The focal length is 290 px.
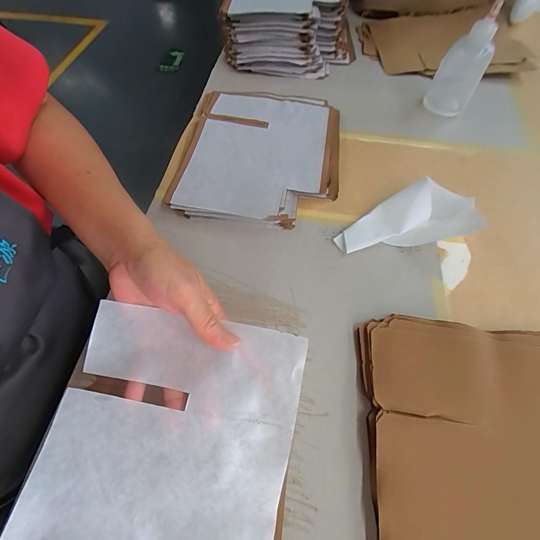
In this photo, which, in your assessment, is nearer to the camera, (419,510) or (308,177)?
(419,510)

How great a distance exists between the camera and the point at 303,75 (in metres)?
0.52

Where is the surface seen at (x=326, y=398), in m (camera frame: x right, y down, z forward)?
(0.054, 0.122, 0.273)

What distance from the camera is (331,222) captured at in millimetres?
369

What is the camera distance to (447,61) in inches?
17.71

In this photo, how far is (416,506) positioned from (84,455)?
10.00 inches

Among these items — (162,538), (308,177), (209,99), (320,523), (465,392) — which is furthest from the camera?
(209,99)

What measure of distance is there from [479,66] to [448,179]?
0.574 ft

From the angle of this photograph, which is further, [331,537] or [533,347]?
[533,347]

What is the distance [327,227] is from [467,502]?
11.15 inches

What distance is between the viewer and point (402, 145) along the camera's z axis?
44.1 cm

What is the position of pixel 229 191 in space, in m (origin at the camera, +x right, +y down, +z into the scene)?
(-0.052, -0.099, 0.368)

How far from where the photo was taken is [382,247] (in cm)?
35.2

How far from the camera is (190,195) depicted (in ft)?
1.17

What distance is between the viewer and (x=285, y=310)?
0.31m

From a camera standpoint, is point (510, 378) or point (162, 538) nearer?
point (162, 538)

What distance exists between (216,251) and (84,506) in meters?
0.24

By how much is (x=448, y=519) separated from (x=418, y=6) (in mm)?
825

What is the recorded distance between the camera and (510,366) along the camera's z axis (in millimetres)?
264

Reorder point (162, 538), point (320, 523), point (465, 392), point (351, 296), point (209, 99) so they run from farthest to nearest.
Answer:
1. point (209, 99)
2. point (351, 296)
3. point (465, 392)
4. point (320, 523)
5. point (162, 538)

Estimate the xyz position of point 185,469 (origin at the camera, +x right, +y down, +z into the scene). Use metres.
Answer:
(-0.065, 0.152, 0.220)

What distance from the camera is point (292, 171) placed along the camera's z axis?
0.39 metres

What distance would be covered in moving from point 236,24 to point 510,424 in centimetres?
62.7
